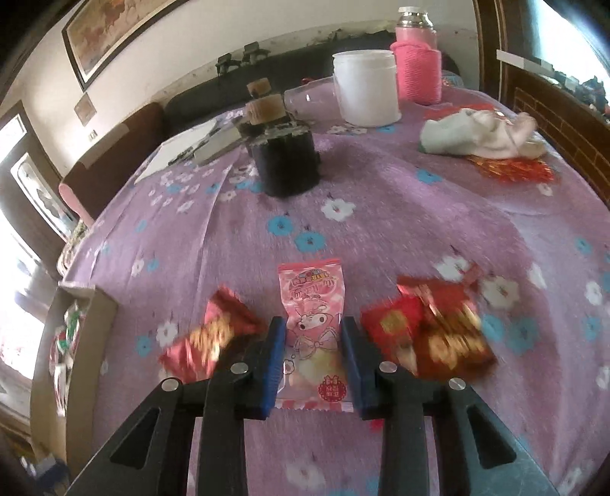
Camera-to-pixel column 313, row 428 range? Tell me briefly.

Its depth is about 101 mm.

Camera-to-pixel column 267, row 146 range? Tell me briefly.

Its depth is about 174 mm.

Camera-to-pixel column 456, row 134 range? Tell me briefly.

Its depth is about 163 mm.

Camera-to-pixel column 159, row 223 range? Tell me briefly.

Its depth is about 253 mm.

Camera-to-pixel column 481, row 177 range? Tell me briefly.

Its depth is about 160 mm.

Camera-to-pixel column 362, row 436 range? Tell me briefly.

Its depth is about 93 mm.

